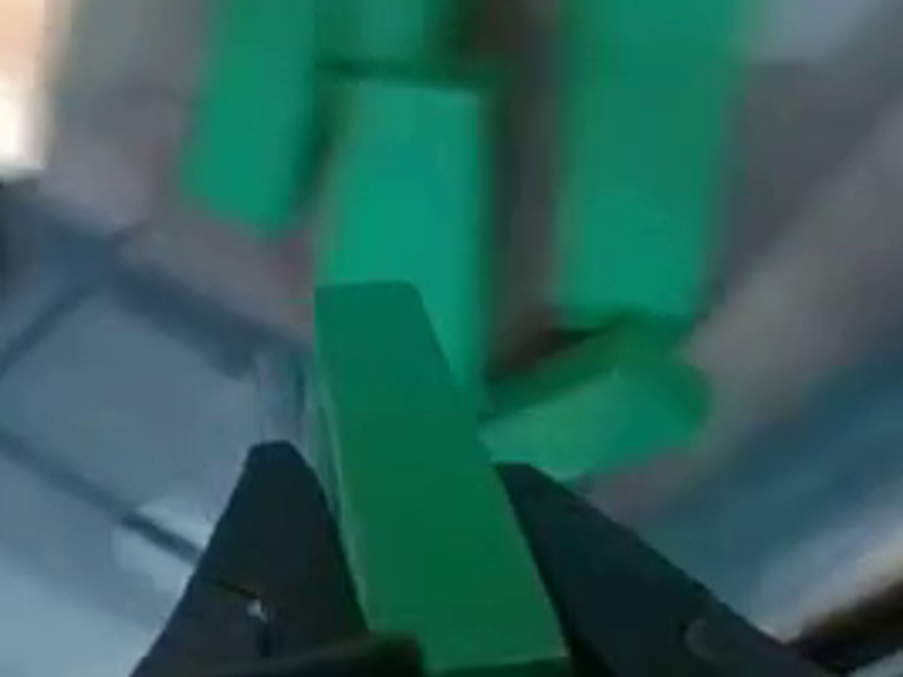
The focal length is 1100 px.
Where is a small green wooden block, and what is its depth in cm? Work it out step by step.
Position in the image: (251, 143)
Opposite edges: (210, 28), (320, 48)
Span in pixels = √((320 - 210)² + (48 - 28)²) = 112 px
Actual span ≈ 2.2 cm
Depth = focal length · actual span / span in pixels = 1100 · 2.2 / 112 = 21.6 cm
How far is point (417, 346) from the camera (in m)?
0.12
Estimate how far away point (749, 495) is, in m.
0.26
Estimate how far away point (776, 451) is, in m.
0.25
